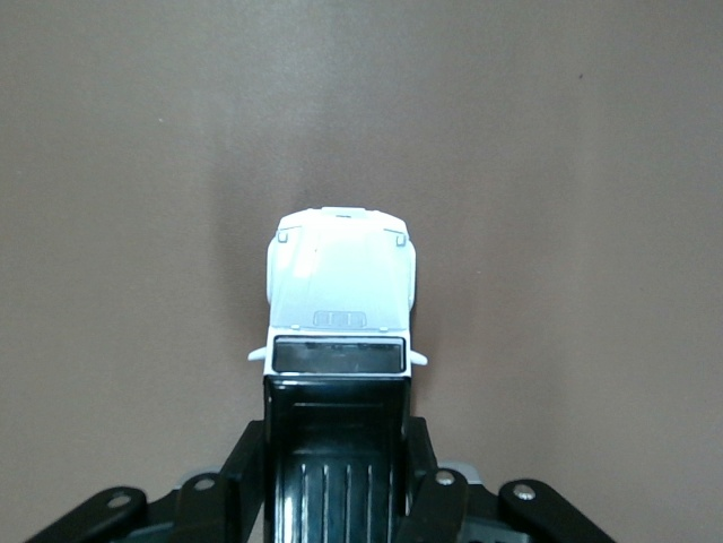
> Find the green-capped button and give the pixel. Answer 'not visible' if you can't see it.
not visible
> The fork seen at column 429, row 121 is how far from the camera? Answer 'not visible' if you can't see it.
not visible
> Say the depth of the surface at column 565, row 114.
173 mm
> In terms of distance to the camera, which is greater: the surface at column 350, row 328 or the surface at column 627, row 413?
The surface at column 627, row 413
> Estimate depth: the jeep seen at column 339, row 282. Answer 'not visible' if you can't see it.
134 mm
